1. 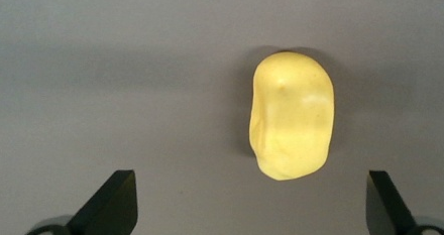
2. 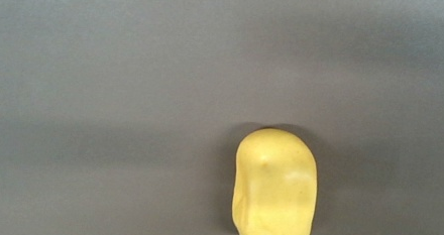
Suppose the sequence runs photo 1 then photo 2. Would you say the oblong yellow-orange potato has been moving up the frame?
no
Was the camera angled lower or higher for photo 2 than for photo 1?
higher
